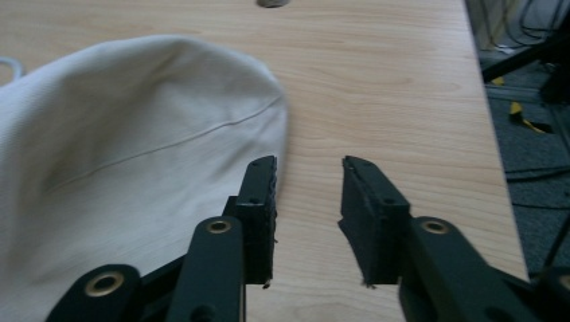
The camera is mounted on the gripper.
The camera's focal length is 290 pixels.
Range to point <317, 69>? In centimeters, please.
Its depth is about 29.5 centimeters.
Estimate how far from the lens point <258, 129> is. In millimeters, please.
Estimated at 239 millimeters.
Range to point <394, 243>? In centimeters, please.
It's 7.5 centimeters away.
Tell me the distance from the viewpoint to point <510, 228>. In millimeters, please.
I'd estimate 176 millimeters.
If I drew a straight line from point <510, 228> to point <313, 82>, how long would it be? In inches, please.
Roughly 7.5 inches in a straight line.
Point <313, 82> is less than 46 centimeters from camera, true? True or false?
True.
